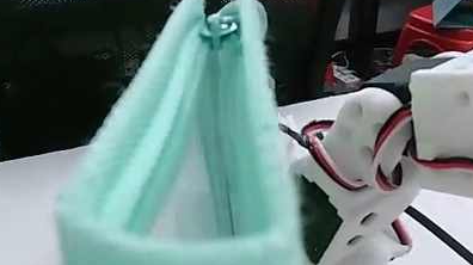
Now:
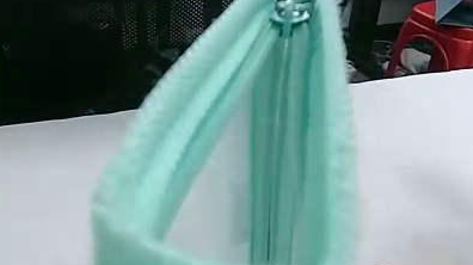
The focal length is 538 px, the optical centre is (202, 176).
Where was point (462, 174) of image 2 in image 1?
hidden
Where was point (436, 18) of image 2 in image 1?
[434, 22]
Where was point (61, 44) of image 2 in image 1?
[62, 77]
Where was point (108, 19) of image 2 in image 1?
[106, 49]
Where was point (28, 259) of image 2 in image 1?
out of view
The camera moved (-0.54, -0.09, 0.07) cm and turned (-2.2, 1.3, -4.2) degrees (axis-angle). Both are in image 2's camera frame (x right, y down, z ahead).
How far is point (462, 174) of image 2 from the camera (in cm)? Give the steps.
Same point in image 1: hidden, so can't triangulate
Depth ≈ 42.9 cm
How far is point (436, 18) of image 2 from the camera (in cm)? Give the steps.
Same point in image 1: (434, 22)
Lens distortion: small
With the camera's turn undone = (434, 22) rotated by (2.2, -1.3, 4.2) degrees = (434, 18)
Disparity in x = 434 - 436 = -2 px, too small to triangulate
Depth ≈ 175.8 cm
